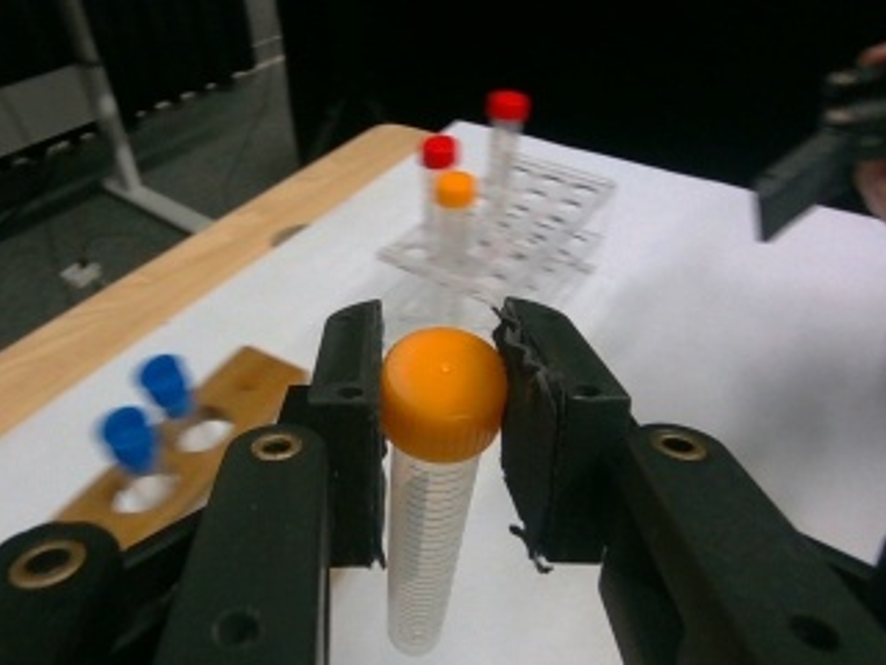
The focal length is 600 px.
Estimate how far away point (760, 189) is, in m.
0.22
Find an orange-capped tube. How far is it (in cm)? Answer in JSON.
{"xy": [444, 378], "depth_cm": 8.6}
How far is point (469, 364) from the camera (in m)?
0.09
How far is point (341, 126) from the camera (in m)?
1.58
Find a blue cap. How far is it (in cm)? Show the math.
Pixel: (167, 380)
Opposite edges: (151, 358), (186, 415)
Span in the image = sqrt((186 - 151)^2 + (415 - 358)^2) = 67 px
True span: about 2.3 cm
Depth = focal length * true span / span in the image = 600 * 2.3 / 67 = 20.6 cm
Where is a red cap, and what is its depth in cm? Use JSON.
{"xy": [508, 103], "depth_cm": 35.9}
